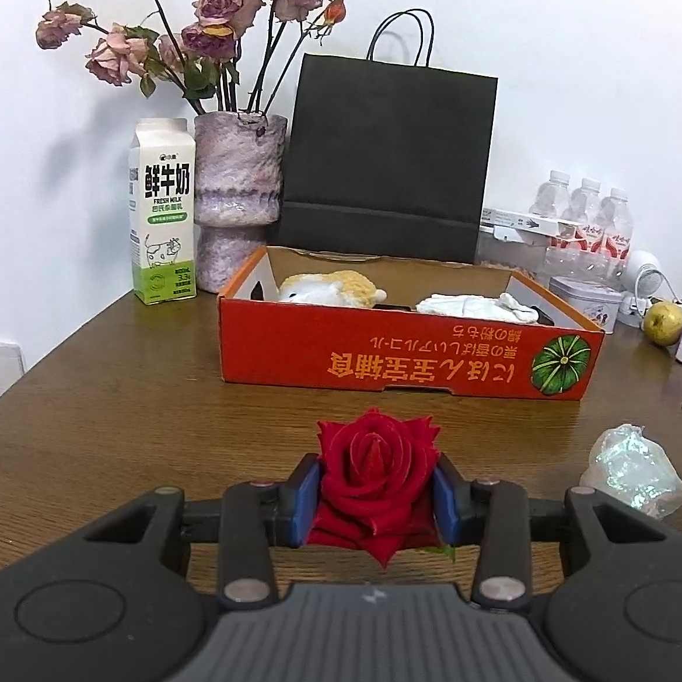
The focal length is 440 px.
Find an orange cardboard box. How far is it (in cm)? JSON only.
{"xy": [272, 342], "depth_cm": 32.6}
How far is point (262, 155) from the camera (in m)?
0.48
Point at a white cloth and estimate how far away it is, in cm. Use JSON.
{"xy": [506, 308], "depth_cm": 39.5}
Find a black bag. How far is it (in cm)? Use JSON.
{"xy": [385, 163], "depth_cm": 50.5}
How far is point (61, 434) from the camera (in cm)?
24.3
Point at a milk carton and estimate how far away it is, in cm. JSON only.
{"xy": [162, 144], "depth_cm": 42.6}
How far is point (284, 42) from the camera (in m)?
0.51
